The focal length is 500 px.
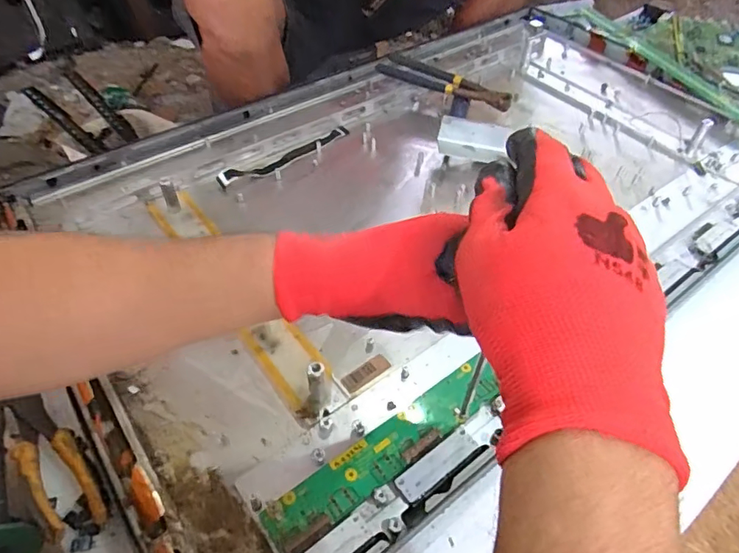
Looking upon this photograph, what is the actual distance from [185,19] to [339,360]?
56.2 cm

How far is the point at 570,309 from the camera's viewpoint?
0.622ft

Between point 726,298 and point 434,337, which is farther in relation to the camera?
point 726,298

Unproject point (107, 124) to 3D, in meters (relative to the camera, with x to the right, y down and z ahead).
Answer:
(-0.558, -0.324, 1.068)

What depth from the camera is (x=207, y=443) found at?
17.21 inches

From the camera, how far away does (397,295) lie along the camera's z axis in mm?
292

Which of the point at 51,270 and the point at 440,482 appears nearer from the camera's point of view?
the point at 51,270

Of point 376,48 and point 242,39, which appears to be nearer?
point 242,39

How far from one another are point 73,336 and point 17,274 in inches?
1.67

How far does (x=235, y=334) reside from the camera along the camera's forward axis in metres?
0.503

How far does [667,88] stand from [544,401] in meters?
0.887

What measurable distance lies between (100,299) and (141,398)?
222 millimetres

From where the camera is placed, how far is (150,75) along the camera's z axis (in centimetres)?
144.8

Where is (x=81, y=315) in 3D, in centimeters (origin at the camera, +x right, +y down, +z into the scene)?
(-15.8, 2.1, 27.5)

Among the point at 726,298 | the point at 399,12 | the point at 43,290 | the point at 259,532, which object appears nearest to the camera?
the point at 43,290

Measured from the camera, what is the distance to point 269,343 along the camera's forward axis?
0.500m

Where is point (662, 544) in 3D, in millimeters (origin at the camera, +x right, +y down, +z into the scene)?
(89, 81, 151)

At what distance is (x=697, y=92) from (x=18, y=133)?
147.4 centimetres

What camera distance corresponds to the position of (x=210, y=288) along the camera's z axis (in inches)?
11.39

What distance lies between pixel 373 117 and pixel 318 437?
52.6 cm

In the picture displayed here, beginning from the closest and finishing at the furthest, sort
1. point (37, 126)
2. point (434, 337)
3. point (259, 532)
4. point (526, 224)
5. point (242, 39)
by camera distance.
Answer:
point (526, 224), point (259, 532), point (434, 337), point (242, 39), point (37, 126)

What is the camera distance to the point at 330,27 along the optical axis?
102.3 centimetres

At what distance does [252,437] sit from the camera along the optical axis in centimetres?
44.3
